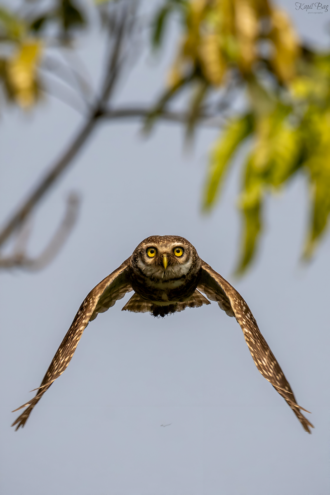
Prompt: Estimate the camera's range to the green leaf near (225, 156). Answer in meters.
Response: 0.819

